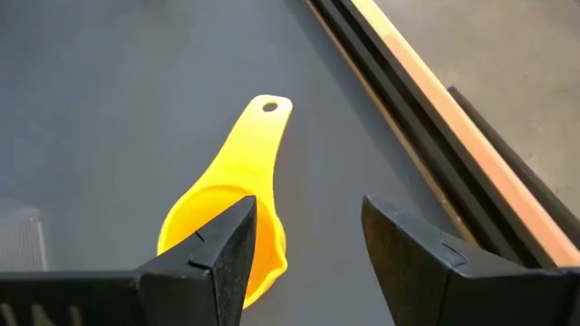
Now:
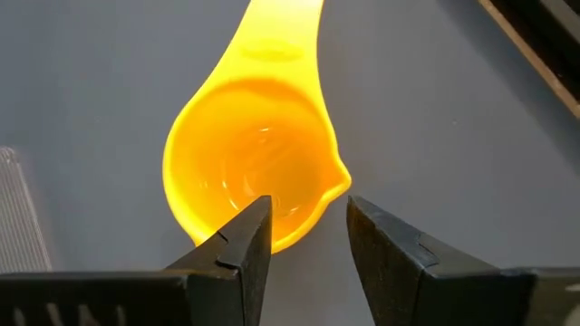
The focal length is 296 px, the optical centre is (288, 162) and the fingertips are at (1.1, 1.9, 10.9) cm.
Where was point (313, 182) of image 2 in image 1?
[262, 264]
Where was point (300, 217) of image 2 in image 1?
[253, 288]
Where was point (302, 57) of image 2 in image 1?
[263, 173]
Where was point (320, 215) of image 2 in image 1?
[267, 289]
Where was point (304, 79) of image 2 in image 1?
[262, 187]
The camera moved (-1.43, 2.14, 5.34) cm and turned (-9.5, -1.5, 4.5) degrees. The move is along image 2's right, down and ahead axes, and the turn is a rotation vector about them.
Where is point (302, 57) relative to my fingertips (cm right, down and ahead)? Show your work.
Match in image 1: (263, 173)
Lens distortion: small
Corrected for the turn = (263, 173) rotated by (9.5, 1.5, -4.5) degrees = (270, 125)
Disparity in y = 125 - 57 = 68 px
Pixels from centre = 125 - 162 = -37 px
Depth = (focal length · move down - pixels from centre · move ahead) / disparity = (296 · 2.14 - (-37) · 5.34) / 68 = (633.44 - (-197.58)) / 68 = 831.02 / 68 = 12.2 cm
Right of the camera = (x - centre x) · depth / focal length = (302 - 288) · 12.2 / 296 = 0.6 cm
Down from the camera = (y - centre y) · depth / focal length = (57 - 162) · 12.2 / 296 = -4.3 cm
From the fingertips = (right, down, depth) - fingertips = (0.6, -4.3, 12.2) - (1.1, 1.9, 10.9) = (-0.5, -6.2, 1.3) cm
Between the fingers? no
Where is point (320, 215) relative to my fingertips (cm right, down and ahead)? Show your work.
Match in image 1: (267, 289)
Lens distortion: small
Corrected for the turn = (267, 289) rotated by (9.5, 1.5, -4.5) degrees = (283, 235)
Disparity in x = 283 - 320 = -37 px
Pixels from centre = 283 - 288 = -5 px
Depth = (focal length · move right - pixels from centre · move ahead) / disparity = (296 · (-1.43) - (-5) · 5.34) / (-37) = (-423.28 - (-26.7)) / (-37) = -396.58 / (-37) = 10.7 cm
Right of the camera = (x - centre x) · depth / focal length = (320 - 288) · 10.7 / 296 = 1.2 cm
Down from the camera = (y - centre y) · depth / focal length = (215 - 162) · 10.7 / 296 = 1.9 cm
From the fingertips = (right, down, depth) - fingertips = (1.2, 1.9, 10.7) - (1.1, 1.9, 10.9) = (0.1, 0.0, -0.2) cm
Between the fingers? yes
